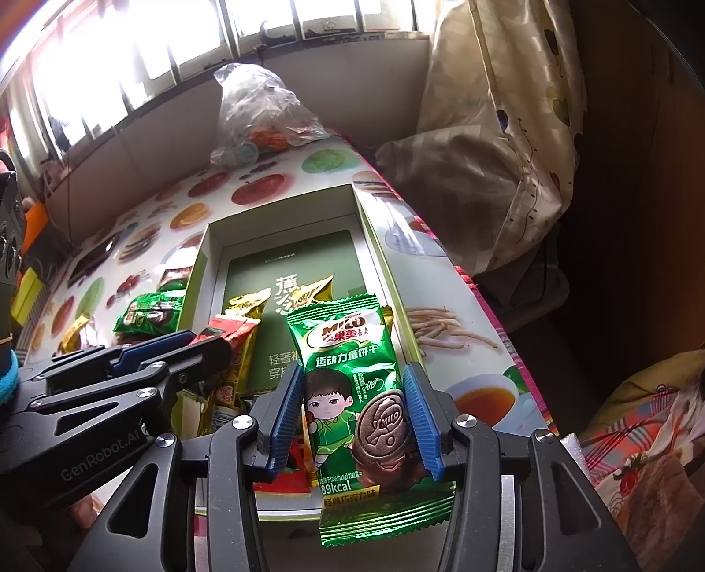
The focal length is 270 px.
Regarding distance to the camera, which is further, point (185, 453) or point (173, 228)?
point (173, 228)

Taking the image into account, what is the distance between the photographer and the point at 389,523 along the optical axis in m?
0.076

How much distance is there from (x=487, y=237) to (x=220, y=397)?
49.4 cm

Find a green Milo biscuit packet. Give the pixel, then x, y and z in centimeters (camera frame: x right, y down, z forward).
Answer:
[353,383], at (0.1, 3.7, 11.6)

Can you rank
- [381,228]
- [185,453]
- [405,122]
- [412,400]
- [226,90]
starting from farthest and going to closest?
[405,122]
[226,90]
[381,228]
[412,400]
[185,453]

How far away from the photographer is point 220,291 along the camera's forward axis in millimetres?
220

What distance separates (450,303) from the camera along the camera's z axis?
0.180 meters

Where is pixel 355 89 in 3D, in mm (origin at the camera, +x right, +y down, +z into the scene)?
(10, -472, 474)

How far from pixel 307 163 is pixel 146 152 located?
1.420ft

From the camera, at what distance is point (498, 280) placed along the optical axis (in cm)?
50.8

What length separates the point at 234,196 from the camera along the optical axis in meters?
0.349

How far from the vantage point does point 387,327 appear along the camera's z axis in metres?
0.139

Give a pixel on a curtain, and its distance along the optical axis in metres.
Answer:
(506, 132), 0.349 metres

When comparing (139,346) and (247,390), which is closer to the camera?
(139,346)

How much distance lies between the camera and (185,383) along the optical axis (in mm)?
102

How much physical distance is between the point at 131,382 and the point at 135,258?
34.7 centimetres

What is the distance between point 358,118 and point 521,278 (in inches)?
20.43

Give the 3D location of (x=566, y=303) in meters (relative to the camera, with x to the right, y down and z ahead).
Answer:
(0.618, 0.013, 0.600)

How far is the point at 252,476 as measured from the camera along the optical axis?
6.2 cm
